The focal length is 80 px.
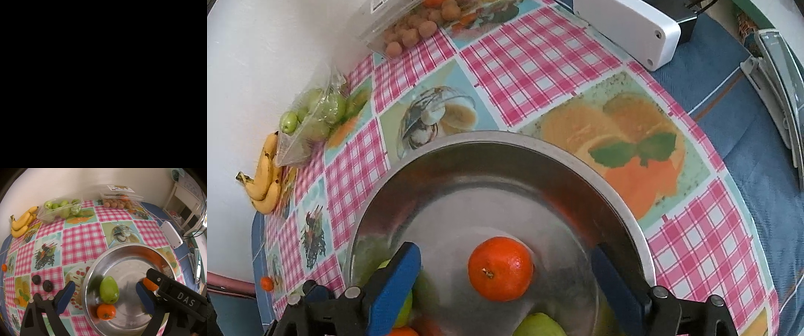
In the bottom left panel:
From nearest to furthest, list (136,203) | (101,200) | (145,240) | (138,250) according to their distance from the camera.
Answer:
(138,250), (145,240), (136,203), (101,200)

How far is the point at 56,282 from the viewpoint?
160 millimetres

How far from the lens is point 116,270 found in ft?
0.590

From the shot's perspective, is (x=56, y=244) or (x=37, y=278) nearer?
(x=37, y=278)

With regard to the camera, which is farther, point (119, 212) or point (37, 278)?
point (119, 212)

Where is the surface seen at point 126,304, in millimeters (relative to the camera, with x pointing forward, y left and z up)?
(151, -48, -101)

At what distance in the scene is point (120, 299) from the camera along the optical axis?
155 millimetres

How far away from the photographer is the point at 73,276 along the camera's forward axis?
0.555 ft

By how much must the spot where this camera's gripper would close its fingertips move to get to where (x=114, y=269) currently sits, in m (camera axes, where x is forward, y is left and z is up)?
(0.049, -0.022, 0.012)

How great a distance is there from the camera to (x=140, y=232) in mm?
234

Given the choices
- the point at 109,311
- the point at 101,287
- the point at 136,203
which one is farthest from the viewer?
the point at 136,203

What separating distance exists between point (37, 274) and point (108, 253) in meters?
0.202

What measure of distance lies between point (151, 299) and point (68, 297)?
0.334ft

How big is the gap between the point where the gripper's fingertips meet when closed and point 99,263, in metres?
0.037

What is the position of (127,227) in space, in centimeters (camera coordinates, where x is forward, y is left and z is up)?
(23.7, -7.4, 10.1)

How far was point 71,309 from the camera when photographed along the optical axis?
13.9 centimetres

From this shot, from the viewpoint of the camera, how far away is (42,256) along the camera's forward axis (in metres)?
0.182

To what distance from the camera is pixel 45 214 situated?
183 mm

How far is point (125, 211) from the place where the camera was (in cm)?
27.8

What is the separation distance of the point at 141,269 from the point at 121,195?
0.258 metres

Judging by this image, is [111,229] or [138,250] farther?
[111,229]

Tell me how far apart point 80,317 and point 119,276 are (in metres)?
0.131

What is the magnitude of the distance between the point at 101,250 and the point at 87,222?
0.115m

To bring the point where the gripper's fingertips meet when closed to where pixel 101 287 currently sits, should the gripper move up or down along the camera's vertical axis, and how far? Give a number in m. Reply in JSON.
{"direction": "down", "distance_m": 0.020}

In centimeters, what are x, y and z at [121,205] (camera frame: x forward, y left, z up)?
(27.3, -6.9, 22.7)

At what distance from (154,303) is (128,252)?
133 millimetres

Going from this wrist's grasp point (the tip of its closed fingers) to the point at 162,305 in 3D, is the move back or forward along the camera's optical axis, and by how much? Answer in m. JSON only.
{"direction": "back", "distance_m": 0.070}
